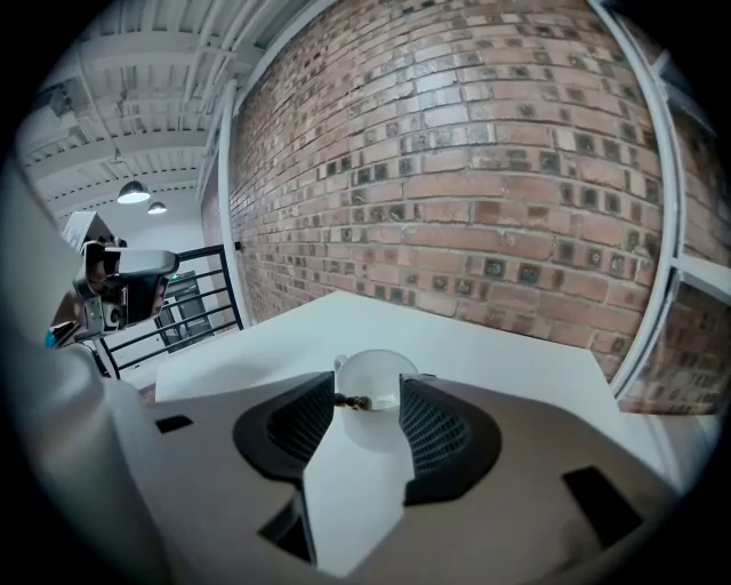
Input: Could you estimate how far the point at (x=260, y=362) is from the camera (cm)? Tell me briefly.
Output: About 29.3 centimetres.
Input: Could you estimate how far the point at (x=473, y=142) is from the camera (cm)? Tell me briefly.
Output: About 28.1 centimetres.
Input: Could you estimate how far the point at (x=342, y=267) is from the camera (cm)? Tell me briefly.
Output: About 64.6 centimetres.
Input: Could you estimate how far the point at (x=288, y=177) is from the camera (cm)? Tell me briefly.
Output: About 71.5 centimetres.
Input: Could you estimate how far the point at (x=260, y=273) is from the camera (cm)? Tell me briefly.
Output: About 122.9 centimetres.
